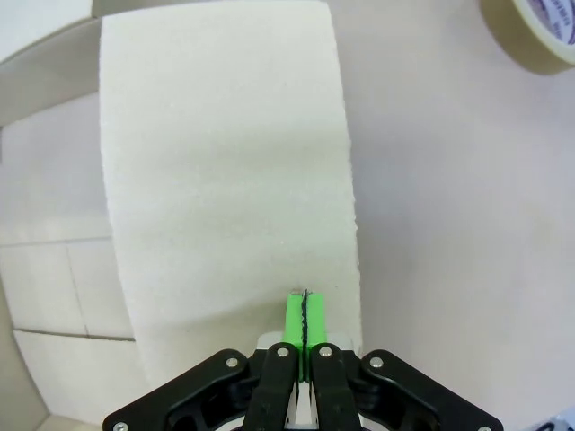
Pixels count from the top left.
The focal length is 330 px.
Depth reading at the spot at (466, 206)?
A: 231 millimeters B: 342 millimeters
A: 231 millimeters
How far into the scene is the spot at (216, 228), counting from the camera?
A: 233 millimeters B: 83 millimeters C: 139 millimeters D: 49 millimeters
C: 139 millimeters
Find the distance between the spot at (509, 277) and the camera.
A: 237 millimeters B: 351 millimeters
A: 237 millimeters
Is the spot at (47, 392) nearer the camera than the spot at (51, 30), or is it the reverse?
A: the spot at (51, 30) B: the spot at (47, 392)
A: the spot at (51, 30)
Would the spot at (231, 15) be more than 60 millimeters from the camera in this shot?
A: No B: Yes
B: Yes
